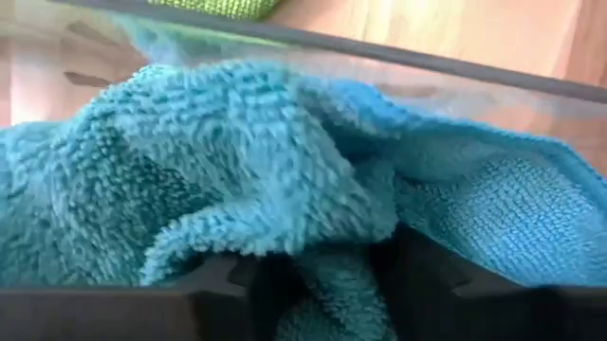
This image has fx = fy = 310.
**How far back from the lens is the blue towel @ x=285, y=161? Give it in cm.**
7.1 cm

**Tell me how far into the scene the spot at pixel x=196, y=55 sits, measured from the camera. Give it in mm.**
124 mm

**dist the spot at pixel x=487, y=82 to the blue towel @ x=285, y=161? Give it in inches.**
4.1 in

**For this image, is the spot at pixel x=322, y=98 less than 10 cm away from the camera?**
yep

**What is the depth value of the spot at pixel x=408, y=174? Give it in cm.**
9.6 cm

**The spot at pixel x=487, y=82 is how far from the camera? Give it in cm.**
12.8 cm

